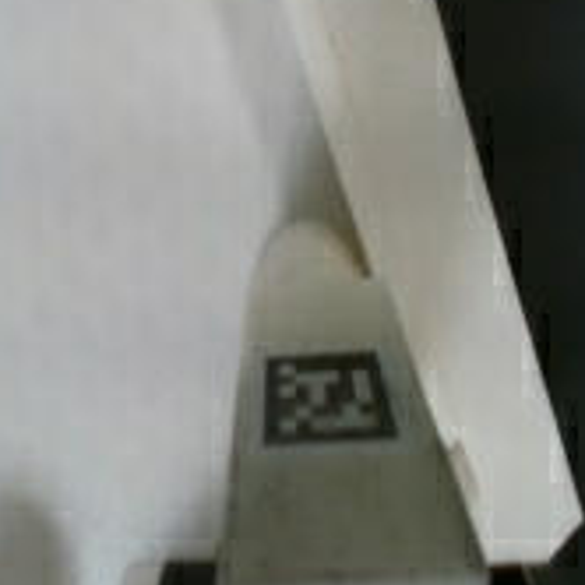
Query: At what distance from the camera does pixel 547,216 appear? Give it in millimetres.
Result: 153 millimetres
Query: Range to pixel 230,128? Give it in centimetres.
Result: 14.5 centimetres
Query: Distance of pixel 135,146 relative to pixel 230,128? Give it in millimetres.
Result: 25 millimetres
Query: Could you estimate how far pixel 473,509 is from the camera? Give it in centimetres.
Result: 13.5 centimetres
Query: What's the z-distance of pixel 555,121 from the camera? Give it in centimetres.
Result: 14.8 centimetres
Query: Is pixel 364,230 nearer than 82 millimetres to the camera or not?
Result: no
